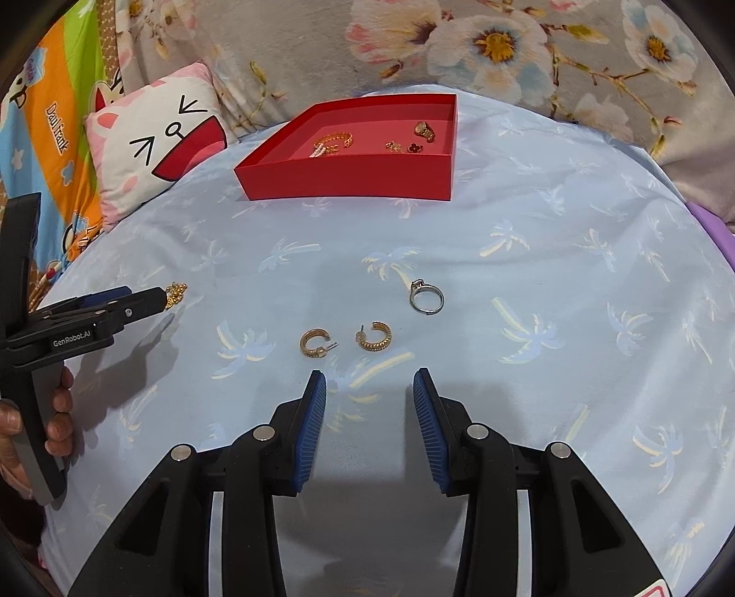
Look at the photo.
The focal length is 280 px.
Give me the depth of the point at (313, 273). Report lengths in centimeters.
From the viewpoint of this photo, the point at (313, 273) is 20.0 cm away.
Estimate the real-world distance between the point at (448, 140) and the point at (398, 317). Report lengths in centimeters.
The distance separating the point at (448, 140) and the point at (398, 317) is roughly 29.4 cm.
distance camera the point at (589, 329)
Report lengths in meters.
The point at (589, 329) sits 0.137 m from the camera.
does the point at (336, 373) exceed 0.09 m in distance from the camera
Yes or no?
Yes
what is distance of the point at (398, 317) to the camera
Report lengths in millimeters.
The camera sees the point at (398, 317) at a depth of 164 mm.
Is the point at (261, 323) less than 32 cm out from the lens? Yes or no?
Yes
